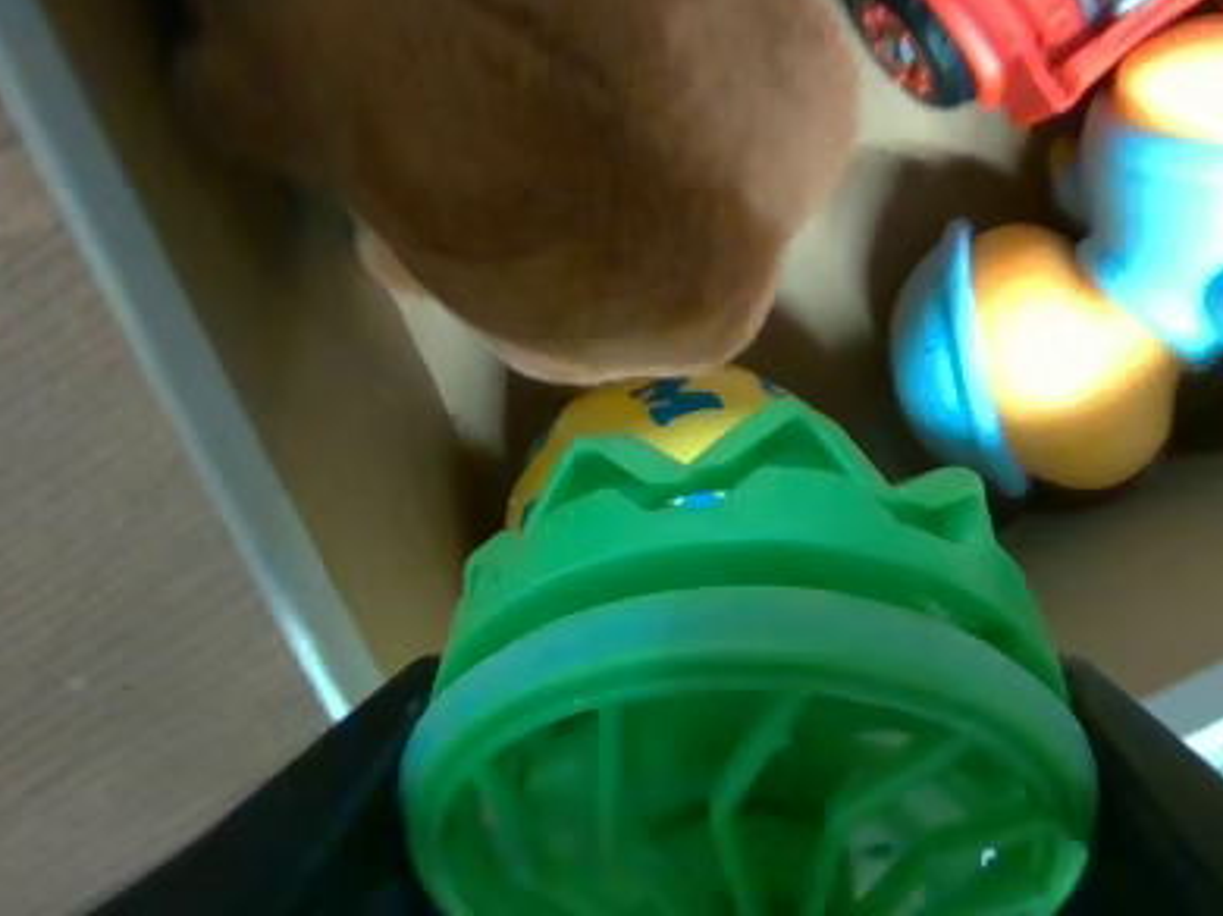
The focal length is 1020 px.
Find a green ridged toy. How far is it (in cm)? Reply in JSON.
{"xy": [741, 682], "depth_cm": 6.3}
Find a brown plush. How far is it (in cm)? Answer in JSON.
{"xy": [518, 86], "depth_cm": 14.6}
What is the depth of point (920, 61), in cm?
18.2
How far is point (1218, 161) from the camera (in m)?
0.169
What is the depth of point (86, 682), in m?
0.221
